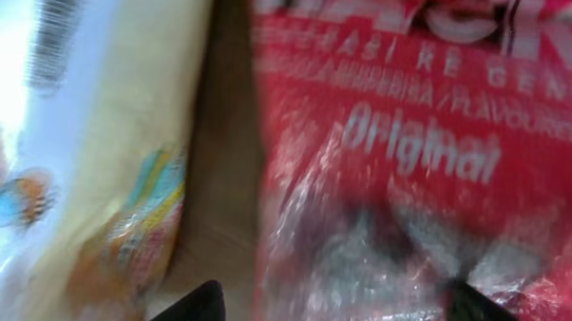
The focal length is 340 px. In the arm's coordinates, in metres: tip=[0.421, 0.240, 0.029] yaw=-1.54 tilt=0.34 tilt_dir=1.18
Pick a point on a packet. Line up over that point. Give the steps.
Packet: at (460, 107)
Going straight down, the gripper lands at: (363, 242)
Offset right in the image ≈ 0.028 m
Offset up in the image ≈ 0.053 m
Image right, in the arm's axes = (cos(yaw), sin(yaw)) = (cos(-1.54), sin(-1.54)) = (0.031, -1.000)
Image up, in the arm's axes = (-sin(yaw), cos(yaw)) = (1.000, 0.031)
Move = offset right · image right + offset up · image up = 0.028 · (0.031, -1.000) + 0.053 · (1.000, 0.031) = (0.054, -0.026) m
Target = tip + move = (0.421, 0.240) + (0.054, -0.026) = (0.475, 0.214) m
Distance to move = √(0.054² + (-0.026)²) = 0.060 m
Lined up before the move (within 0.02 m)? 0.060 ≥ 0.02, so no
